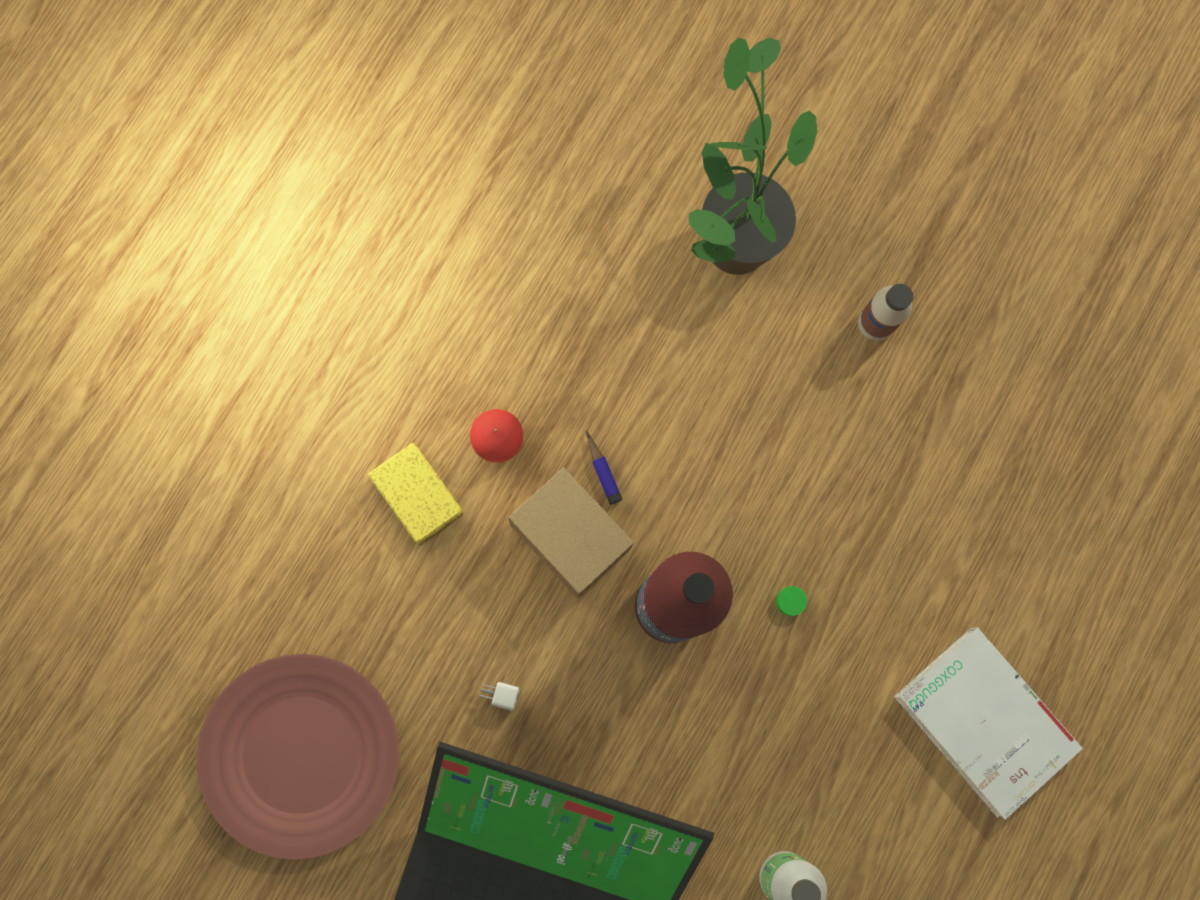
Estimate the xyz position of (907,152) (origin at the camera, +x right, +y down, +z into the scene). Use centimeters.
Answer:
(39.7, -38.4, 178.0)

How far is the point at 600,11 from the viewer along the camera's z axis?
5.897 feet

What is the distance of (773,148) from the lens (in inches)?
69.85

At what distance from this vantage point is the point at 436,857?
5.230 ft

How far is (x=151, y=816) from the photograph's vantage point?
160.2 centimetres

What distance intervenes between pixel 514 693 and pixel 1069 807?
67.6 cm

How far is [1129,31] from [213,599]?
138.4 centimetres

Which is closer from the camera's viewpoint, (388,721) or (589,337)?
(388,721)

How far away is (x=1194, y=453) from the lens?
5.664ft

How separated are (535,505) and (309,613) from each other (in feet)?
1.007

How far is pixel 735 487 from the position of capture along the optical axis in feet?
5.564

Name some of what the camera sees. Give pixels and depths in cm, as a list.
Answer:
- bottle (684, 598): 138.0 cm

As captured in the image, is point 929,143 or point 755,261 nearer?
point 755,261

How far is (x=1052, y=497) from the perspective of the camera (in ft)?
5.608

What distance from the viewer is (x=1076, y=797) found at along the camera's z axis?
1647mm

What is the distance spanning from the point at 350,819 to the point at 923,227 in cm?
101.5

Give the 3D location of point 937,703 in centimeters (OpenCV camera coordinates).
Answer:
(39.9, 30.0, 163.1)
